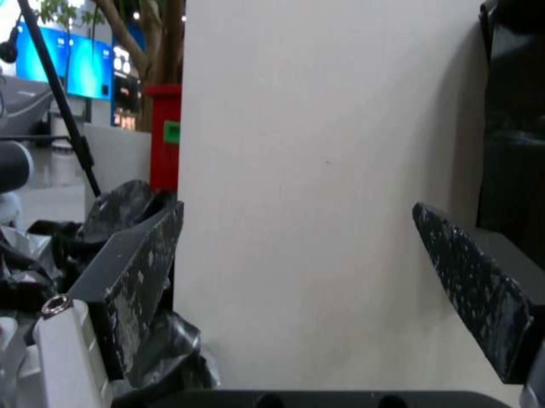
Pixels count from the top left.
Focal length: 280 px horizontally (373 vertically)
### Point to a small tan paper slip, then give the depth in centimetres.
This image doesn't seem to have a small tan paper slip in it.

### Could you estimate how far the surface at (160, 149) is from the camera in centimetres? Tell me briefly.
I'd estimate 68.3 cm.

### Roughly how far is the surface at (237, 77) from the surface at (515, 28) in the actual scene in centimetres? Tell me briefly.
Somewhere around 37.8 cm.

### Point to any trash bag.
(510, 114)

